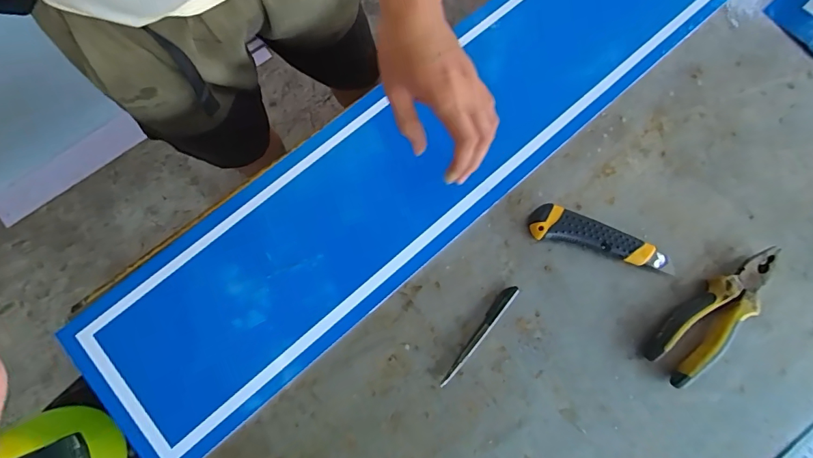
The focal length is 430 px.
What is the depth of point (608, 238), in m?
0.477
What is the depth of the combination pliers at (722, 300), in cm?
46.9
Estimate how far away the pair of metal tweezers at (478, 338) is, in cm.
46.6
